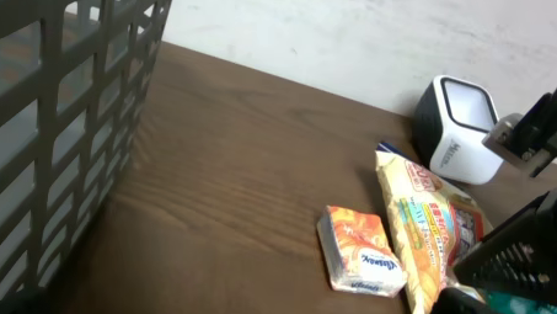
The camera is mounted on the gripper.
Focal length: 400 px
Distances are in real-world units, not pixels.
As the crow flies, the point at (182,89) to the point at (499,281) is 38.0 cm.
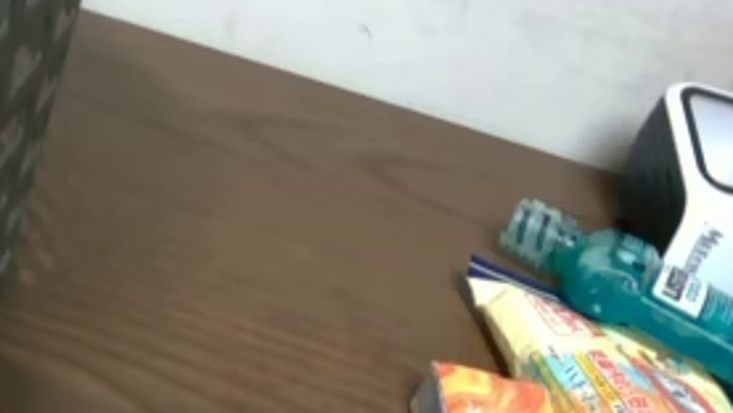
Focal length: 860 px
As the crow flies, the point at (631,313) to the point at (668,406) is 7.9 cm.
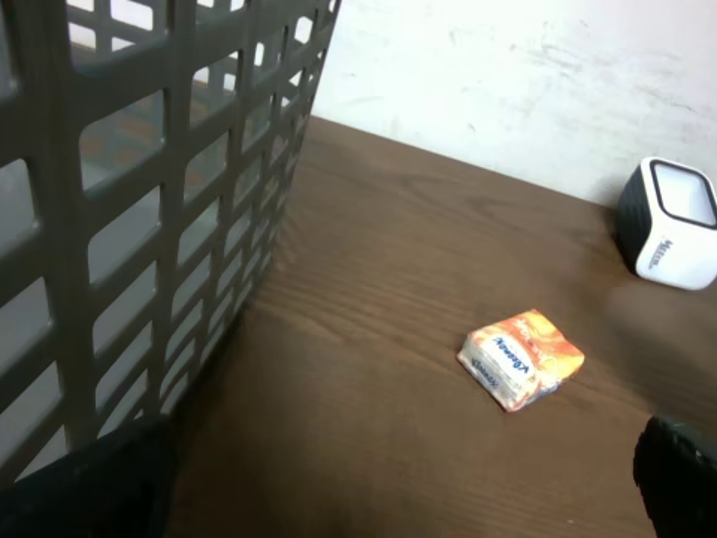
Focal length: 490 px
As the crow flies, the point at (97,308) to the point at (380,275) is 28.8 cm.
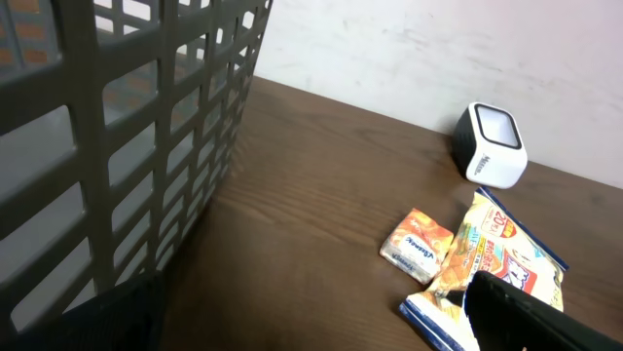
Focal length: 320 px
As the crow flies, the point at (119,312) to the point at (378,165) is 41.5 cm.
